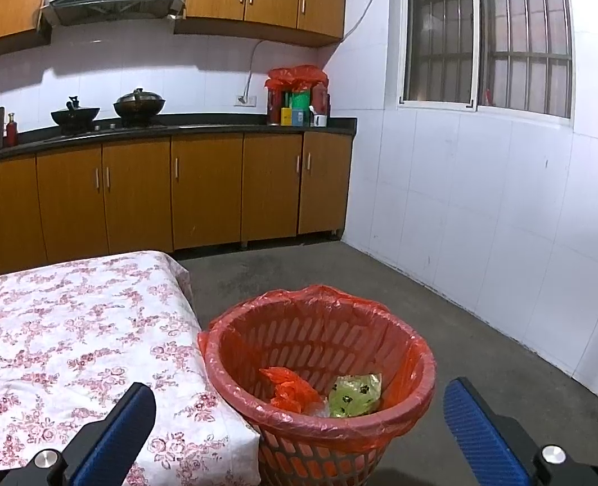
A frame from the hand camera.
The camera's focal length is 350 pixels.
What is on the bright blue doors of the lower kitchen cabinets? The doors are brown, with metal handles.
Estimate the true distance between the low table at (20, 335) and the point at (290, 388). roughly 39.3 centimetres
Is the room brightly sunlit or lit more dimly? More dimly lit
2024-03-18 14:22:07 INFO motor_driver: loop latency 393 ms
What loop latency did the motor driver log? 393 ms
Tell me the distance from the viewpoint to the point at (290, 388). roughly 41.5 centimetres
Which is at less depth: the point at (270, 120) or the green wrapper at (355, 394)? the green wrapper at (355, 394)
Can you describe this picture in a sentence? A gripper reaches toward a slatted basket lined with a red plastic bag and holding a few crumpled wrappers, beside a surface covered in floral cloth, in a kitchen with wooden cabinets and white tiled walls.
